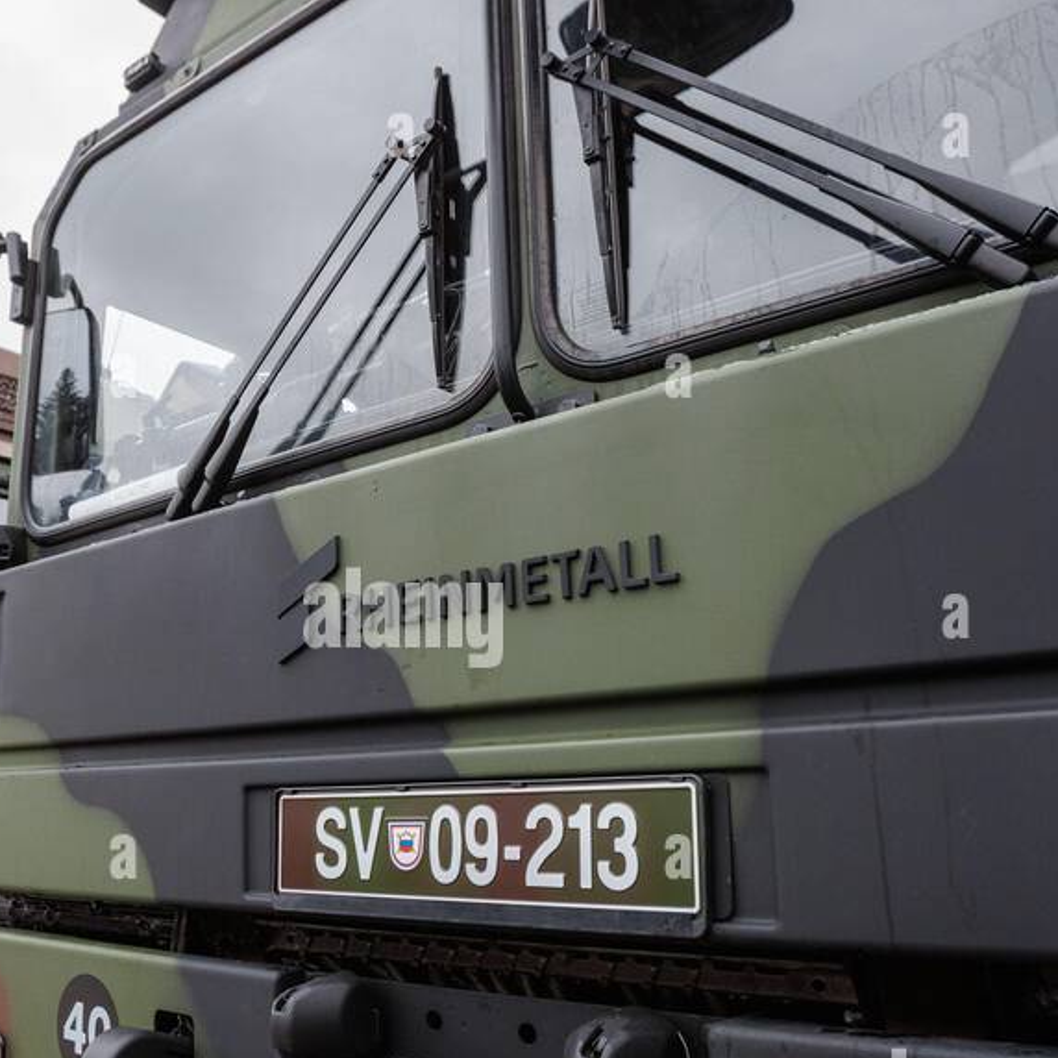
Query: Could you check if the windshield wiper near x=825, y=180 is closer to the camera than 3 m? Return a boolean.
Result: True
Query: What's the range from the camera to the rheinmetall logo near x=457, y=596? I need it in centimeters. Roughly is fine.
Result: The camera is 134 cm from the rheinmetall logo near x=457, y=596.
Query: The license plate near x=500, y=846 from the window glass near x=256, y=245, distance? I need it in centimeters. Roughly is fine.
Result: Roughly 92 cm.
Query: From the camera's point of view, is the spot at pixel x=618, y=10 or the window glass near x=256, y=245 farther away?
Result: That would be the window glass near x=256, y=245.
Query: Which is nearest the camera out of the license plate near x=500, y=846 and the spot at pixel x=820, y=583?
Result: I'd say the spot at pixel x=820, y=583.
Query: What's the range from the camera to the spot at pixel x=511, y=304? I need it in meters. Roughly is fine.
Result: 1.45 m or so.
